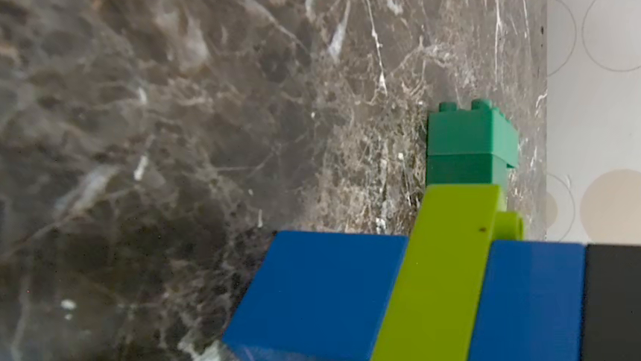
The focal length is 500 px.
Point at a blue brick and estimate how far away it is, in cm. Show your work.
Location: (524, 356)
Endpoints: (468, 352), (579, 354)
Apparent span = sqrt((579 - 468)**2 + (354 - 352)**2) = 111 px
Real span ~ 1.9 cm
Depth = focal length * real span / apparent span = 500 * 1.9 / 111 = 8.6 cm
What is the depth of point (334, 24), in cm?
16.0
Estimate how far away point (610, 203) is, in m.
0.68
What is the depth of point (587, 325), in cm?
9.0
